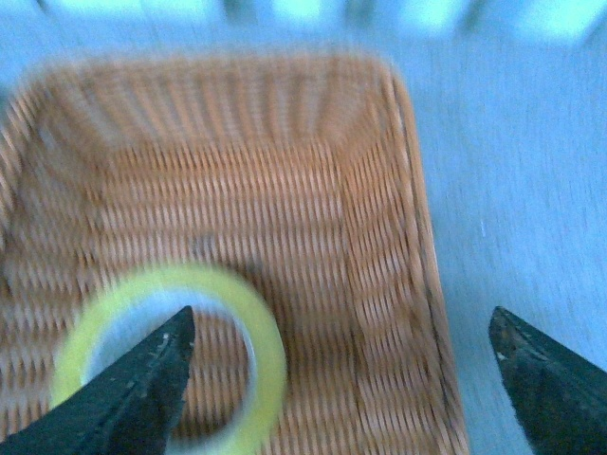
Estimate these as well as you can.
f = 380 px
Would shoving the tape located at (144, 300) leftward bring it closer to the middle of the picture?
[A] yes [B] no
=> [B]
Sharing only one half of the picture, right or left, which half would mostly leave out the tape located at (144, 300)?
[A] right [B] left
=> [A]
